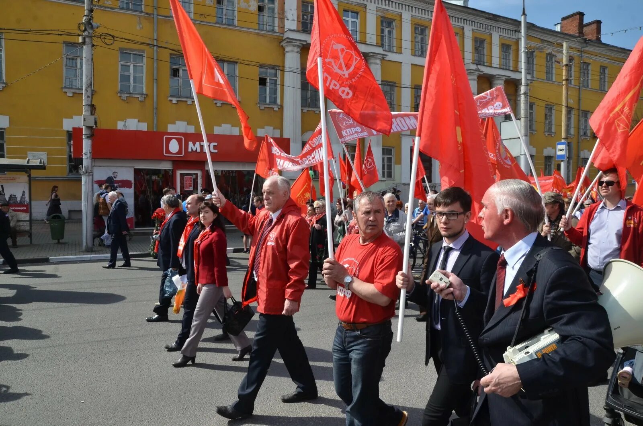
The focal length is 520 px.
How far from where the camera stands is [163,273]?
7.15 metres

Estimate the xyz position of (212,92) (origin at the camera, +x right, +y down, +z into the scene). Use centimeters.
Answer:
(-122, -136, 580)

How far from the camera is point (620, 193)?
17.5ft

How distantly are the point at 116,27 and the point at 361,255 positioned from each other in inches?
862

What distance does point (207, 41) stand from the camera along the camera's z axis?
77.1 ft

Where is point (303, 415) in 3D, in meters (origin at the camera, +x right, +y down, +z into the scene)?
(-0.15, 1.69, 4.29)

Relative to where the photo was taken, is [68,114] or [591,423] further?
[68,114]

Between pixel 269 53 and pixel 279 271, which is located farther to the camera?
pixel 269 53

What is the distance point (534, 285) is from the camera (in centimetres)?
209

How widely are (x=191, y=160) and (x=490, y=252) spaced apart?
65.6ft

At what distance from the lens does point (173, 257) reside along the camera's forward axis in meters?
6.77

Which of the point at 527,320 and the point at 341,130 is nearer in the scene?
the point at 527,320

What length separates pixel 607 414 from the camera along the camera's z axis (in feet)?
11.5

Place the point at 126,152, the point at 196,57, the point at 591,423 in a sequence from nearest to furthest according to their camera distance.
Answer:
the point at 591,423 → the point at 196,57 → the point at 126,152

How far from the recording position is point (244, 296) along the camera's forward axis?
490 cm

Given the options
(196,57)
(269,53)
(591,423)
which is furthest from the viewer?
(269,53)

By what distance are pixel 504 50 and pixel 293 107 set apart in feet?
52.9

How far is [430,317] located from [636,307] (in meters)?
1.42

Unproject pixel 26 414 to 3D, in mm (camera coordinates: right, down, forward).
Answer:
(-2436, 1663, 4254)

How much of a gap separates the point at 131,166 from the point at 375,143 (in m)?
13.1

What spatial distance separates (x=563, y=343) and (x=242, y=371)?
409 centimetres

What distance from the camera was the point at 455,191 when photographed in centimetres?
349

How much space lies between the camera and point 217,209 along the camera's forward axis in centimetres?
559
